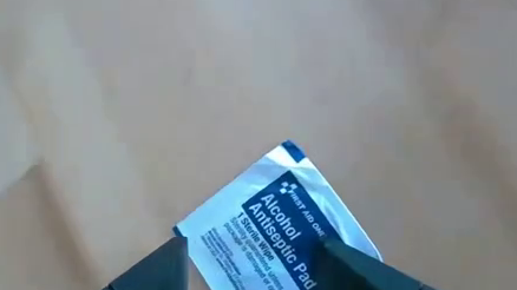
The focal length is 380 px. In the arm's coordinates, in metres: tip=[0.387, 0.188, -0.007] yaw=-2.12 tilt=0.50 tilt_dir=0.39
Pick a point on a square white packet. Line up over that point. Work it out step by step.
Square white packet: at (276, 250)
Where the gripper would land: (258, 250)
Error right in the picture ≈ 0.005 m
Error up in the picture ≈ 0.001 m
Picture right, in the arm's axes = (cos(yaw), sin(yaw)) = (cos(-2.12), sin(-2.12)) = (-0.522, -0.853)
Picture up, in the arm's axes = (-sin(yaw), cos(yaw)) = (0.853, -0.522)
Move = error right * picture right + error up * picture up = 0.005 * (-0.522, -0.853) + 0.001 * (0.853, -0.522) = (-0.002, -0.005) m
Target = tip + move = (0.387, 0.188) + (-0.002, -0.005) = (0.385, 0.183) m
Length of the move = sqrt((-0.002)^2 + (-0.005)^2) = 0.005 m
Already lined up (within 0.02 m)? 0.005 < 0.02, so yes
